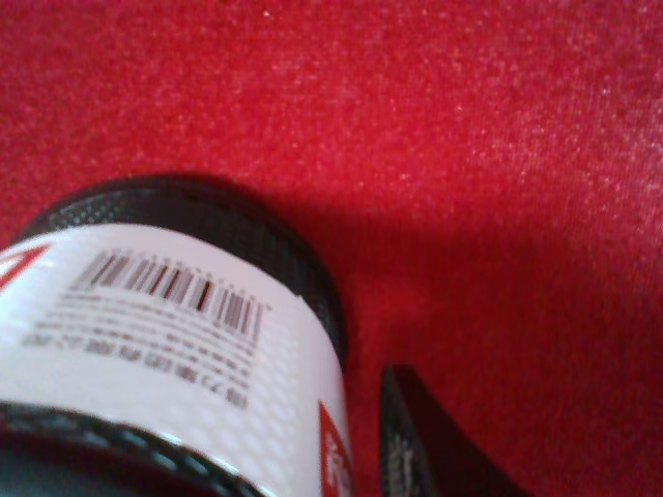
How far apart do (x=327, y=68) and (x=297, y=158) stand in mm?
20

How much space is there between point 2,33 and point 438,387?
0.13m

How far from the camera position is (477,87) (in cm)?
12.6

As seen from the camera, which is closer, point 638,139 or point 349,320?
point 638,139

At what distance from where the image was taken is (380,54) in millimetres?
127

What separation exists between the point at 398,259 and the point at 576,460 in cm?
6.7

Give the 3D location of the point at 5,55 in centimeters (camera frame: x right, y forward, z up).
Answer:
(-7.1, 13.8, 4.2)

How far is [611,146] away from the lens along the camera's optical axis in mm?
127

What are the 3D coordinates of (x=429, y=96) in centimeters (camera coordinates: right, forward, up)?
(1.9, 12.8, 3.1)

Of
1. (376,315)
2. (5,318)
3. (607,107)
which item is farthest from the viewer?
(376,315)

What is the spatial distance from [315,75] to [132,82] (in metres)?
0.04

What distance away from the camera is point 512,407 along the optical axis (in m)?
0.15

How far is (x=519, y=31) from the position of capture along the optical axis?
0.12 metres

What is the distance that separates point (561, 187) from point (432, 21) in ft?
0.14

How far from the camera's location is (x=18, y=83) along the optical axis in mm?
139

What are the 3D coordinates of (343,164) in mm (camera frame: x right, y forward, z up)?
(2, 136, 18)

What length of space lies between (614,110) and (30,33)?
0.12m

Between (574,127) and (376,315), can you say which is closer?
(574,127)

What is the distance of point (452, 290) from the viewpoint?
0.14 meters

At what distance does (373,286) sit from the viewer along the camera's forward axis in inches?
5.71

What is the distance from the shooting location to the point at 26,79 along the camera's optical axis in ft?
0.46

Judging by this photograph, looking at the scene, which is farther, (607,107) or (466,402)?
(466,402)

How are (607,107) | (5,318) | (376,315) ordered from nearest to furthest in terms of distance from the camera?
(5,318) → (607,107) → (376,315)
